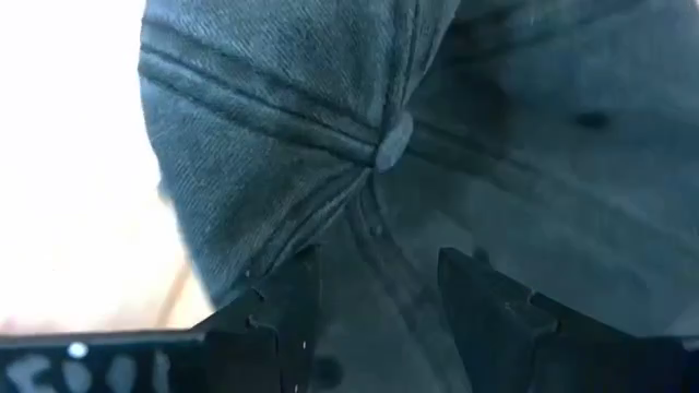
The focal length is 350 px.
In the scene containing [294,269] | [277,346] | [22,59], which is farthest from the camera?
[22,59]

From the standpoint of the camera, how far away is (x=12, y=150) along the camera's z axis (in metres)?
0.147

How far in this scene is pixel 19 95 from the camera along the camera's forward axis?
14.6 centimetres

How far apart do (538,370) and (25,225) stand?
0.637 feet

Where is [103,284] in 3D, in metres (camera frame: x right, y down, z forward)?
(-0.110, 0.037, 0.155)

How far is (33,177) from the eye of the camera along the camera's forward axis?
14.9cm

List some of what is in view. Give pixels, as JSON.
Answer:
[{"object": "top button", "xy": [393, 138]}]

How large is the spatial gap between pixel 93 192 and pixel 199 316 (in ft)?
0.234

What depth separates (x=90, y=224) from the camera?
153 millimetres

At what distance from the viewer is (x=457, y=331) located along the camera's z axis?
0.308ft

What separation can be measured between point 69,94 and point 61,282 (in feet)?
0.266

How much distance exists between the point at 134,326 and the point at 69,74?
0.372ft

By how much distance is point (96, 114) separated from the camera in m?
0.151

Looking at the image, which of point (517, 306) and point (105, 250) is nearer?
point (517, 306)

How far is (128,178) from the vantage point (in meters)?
0.154

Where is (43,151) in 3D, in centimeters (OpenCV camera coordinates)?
(-13.2, -2.1, 14.9)

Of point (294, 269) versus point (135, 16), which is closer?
point (294, 269)

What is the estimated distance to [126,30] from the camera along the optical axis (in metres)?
0.152
